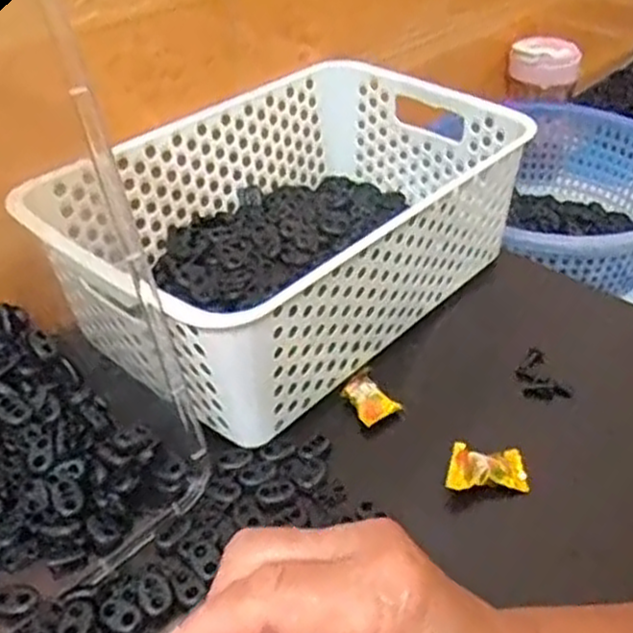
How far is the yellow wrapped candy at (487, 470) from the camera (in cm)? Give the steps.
Edges: (446, 473), (528, 475)
Physical size ≈ 4.6 cm
Size in the image = √((528 − 446)² + (475 − 473)²) = 82 px
Focal length ≈ 770 px
Depth = focal length × physical size ÷ size in the image = 770 × 4.6 ÷ 82 = 43.2 cm
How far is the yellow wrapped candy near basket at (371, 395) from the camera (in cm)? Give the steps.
Edges: (350, 379), (385, 418)
Physical size ≈ 3.3 cm
Size in the image = √((385 − 350)² + (418 − 379)²) = 52 px
Depth = focal length × physical size ÷ size in the image = 770 × 3.3 ÷ 52 = 48.9 cm
